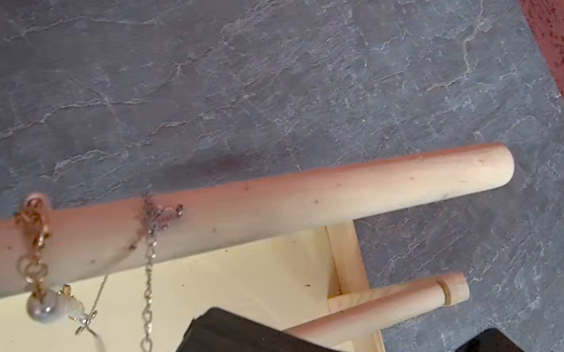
Input: Estimate depth: the spot at (227, 192). Reply in plain English.
Output: It's about 136 mm away.
Input: is the spot at (349, 183) nearer to camera compared to the spot at (497, 298)
Answer yes or no.
Output: yes
Input: Which one is more distant from the lens: the spot at (141, 59) or the spot at (455, 314)? Reply in plain English.
Output: The spot at (455, 314) is the farther one.
